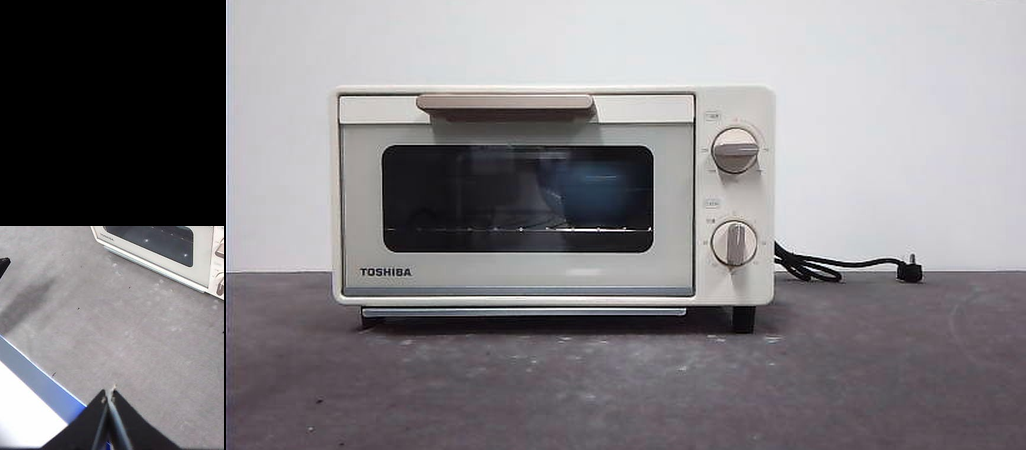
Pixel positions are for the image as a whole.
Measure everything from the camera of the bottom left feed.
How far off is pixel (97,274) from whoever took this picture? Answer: roughly 62.8 cm
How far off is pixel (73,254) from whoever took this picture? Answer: roughly 67.8 cm
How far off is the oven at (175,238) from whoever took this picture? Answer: roughly 45.5 cm
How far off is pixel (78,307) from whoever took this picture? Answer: roughly 59.6 cm
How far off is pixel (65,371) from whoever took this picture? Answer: roughly 52.6 cm
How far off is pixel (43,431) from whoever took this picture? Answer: roughly 47.8 cm
